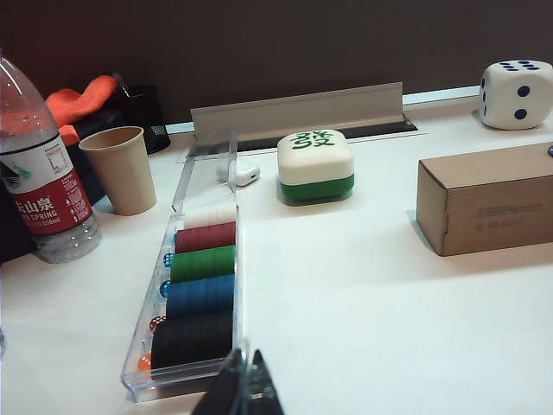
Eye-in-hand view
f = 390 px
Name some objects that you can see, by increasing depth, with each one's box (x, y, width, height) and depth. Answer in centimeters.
thread spool: [151, 311, 81, 58]; 25.5 cm
small colored die: [137, 353, 14, 18]; 26.4 cm
thread spool: [166, 274, 68, 46]; 28.8 cm
small colored die: [149, 316, 17, 18]; 29.8 cm
thread spool: [170, 245, 65, 39]; 32.3 cm
brown cardboard box: [416, 143, 137, 113]; 32.4 cm
thread spool: [175, 221, 61, 32]; 35.7 cm
plastic water bottle: [0, 50, 101, 213]; 37.1 cm
thread spool: [181, 201, 56, 28]; 39.2 cm
small colored die: [277, 130, 77, 71]; 43.2 cm
brown paper cup: [79, 126, 77, 89]; 45.3 cm
white wireless earbud: [216, 160, 44, 27]; 51.6 cm
clear plastic thread box: [121, 130, 122, 272]; 53.4 cm
large white die: [479, 60, 74, 70]; 54.2 cm
orange glove: [46, 75, 72, 70]; 60.0 cm
black mesh pen holder: [111, 86, 59, 68]; 65.7 cm

